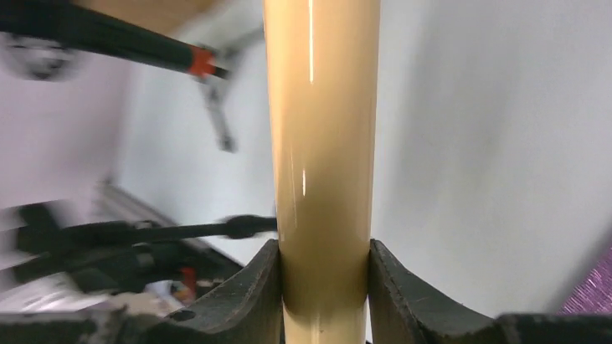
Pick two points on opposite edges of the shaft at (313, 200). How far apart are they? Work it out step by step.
Real size ~ 3.1 cm
Opposite edges: (275, 200), (371, 200)
Apparent size = 371 - 275 = 96 px
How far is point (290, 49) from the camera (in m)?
0.095
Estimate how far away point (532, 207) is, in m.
0.343
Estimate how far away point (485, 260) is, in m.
0.366
